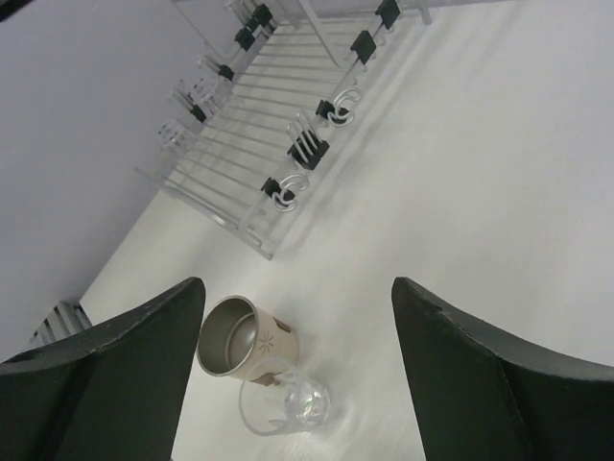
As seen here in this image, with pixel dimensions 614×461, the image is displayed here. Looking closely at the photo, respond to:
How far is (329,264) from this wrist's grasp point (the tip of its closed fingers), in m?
0.294

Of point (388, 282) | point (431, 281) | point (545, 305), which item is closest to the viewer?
point (545, 305)

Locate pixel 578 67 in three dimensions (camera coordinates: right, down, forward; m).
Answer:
(0.284, -0.173, 0.388)

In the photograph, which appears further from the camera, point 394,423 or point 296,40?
point 296,40

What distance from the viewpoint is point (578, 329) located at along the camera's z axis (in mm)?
286

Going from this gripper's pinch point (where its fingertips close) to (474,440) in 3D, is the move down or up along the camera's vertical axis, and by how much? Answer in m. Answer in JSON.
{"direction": "down", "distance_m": 0.024}

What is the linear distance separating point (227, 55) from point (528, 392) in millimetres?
725

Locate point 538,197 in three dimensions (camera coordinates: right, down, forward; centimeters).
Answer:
(21.7, -3.4, 34.9)

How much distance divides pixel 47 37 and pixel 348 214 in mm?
566

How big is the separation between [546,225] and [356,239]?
0.189 meters

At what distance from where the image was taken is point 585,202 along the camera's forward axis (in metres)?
0.325

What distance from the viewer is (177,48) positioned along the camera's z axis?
2.394ft

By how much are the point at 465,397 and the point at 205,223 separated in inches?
22.19

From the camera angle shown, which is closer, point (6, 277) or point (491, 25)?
point (491, 25)

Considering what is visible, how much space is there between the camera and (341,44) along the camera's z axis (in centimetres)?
62.5

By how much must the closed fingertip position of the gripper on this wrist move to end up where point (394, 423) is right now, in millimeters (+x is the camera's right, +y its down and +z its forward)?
(80, 144, 175)

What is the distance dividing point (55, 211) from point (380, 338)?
0.635 metres

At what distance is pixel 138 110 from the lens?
2.366 ft

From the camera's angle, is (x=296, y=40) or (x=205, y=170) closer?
(x=205, y=170)

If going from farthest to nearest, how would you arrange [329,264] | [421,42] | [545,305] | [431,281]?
[421,42]
[329,264]
[431,281]
[545,305]

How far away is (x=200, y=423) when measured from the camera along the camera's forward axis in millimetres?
432

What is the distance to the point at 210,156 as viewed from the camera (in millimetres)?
691

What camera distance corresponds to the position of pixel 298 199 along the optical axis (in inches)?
20.43

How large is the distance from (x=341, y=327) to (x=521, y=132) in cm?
27.7

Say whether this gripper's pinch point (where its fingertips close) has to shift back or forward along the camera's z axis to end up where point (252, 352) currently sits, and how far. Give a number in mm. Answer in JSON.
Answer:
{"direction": "forward", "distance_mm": 193}

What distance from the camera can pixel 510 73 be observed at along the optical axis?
430mm

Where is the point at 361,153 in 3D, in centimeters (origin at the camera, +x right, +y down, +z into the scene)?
(7.2, -10.6, 49.8)
